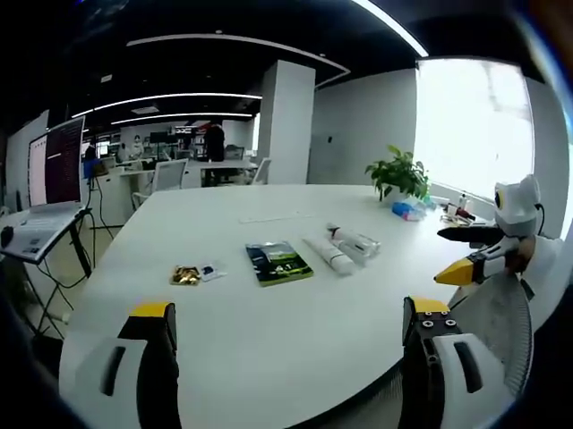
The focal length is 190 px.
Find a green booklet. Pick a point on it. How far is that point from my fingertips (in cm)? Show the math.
Where the fingertips would meet: at (286, 287), depth ~ 12.4 cm
Green booklet: at (278, 263), depth ~ 42.0 cm
Ahead = object depth - fingertip depth = 42.0 - 12.4 = 29.6 cm
Right of the fingertips ~ -2.2 cm
Down from the fingertips ~ 6.1 cm
Total distance = sqrt(ahead**2 + right**2 + down**2) = sqrt(29.6**2 + (-2.2)**2 + 6.1**2) = 30.3 cm
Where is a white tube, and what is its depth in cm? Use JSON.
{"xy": [328, 255], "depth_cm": 43.8}
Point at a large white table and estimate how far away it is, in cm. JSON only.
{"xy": [268, 340], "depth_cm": 23.0}
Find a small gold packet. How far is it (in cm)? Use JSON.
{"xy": [186, 276], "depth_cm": 33.5}
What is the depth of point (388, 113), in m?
2.395
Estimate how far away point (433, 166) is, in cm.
192.3
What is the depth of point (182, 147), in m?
3.843
